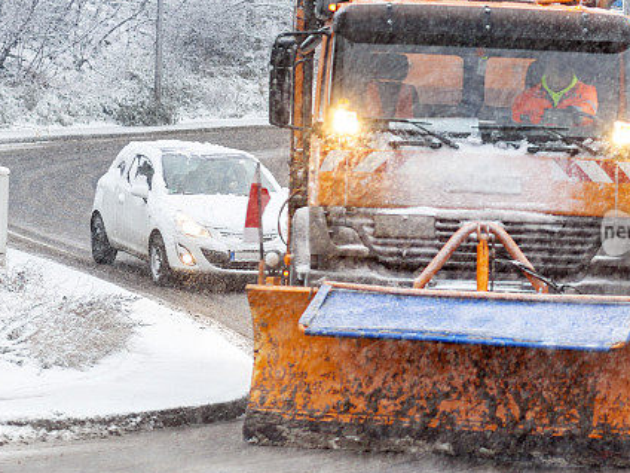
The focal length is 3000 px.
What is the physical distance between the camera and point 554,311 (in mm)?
15352

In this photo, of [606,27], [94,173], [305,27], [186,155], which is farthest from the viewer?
[94,173]

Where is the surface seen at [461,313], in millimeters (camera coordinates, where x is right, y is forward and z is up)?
(747, 15293, -391)

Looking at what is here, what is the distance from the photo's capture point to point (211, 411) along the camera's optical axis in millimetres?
17850

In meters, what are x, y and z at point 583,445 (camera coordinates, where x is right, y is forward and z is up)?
(1.42, 15.86, -1.11)

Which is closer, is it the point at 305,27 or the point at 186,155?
the point at 305,27

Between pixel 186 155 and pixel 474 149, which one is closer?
pixel 474 149

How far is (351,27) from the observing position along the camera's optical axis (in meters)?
18.9

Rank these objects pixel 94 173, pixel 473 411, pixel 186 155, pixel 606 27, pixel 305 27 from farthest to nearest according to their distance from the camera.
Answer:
pixel 94 173
pixel 186 155
pixel 305 27
pixel 606 27
pixel 473 411

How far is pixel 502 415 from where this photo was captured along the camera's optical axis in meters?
16.0

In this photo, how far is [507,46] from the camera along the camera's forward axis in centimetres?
1882

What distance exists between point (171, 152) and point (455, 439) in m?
17.9

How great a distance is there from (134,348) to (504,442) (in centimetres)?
613

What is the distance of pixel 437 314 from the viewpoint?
15.3 meters

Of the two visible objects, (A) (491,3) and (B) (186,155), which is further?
(B) (186,155)

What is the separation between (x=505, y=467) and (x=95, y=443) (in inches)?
88.2

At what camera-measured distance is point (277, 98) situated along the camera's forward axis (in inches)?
773

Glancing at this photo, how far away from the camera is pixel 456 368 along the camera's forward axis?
16.1 meters

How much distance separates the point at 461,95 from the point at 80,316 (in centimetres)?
482

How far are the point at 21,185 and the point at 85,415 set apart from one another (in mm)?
37289

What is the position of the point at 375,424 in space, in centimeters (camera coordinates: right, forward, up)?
(32, 1614, -101)

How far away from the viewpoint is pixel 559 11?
1896 cm

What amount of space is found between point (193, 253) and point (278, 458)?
15.0m
